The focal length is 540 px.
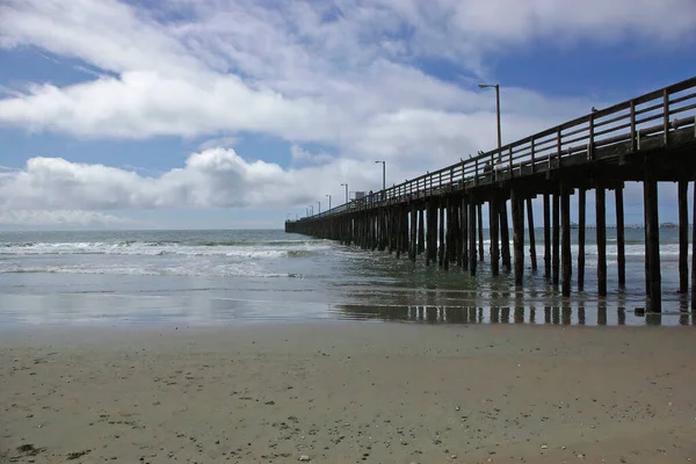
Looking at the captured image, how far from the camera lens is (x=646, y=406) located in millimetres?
4605

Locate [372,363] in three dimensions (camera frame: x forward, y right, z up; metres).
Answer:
(6.18, 0.28, -1.50)

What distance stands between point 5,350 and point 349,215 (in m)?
44.4

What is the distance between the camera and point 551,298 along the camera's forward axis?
42.8 ft

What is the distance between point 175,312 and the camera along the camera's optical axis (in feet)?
34.8

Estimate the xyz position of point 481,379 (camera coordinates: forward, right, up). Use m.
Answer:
(5.46, 1.35, -1.49)

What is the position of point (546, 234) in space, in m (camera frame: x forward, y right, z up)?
(18.88, 6.93, -0.10)

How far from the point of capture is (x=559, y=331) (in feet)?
27.2

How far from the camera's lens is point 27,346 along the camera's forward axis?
289 inches

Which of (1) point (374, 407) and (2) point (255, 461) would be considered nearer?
(2) point (255, 461)

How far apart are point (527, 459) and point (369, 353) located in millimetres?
3297

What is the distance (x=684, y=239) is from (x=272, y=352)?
28.7 feet

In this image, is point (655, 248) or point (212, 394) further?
point (655, 248)

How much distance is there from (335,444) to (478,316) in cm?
671

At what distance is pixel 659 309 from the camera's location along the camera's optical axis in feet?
33.2

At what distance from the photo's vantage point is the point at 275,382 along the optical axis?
17.8ft

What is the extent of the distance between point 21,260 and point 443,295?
27821 mm

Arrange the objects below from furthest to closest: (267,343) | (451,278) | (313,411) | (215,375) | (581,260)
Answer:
(451,278) > (581,260) > (267,343) > (215,375) > (313,411)

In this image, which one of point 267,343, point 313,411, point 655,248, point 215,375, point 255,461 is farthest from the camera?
point 655,248

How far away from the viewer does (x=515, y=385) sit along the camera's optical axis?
5.23 m

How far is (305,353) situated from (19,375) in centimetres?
314

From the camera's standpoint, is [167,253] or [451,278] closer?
[451,278]

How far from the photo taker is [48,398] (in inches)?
194
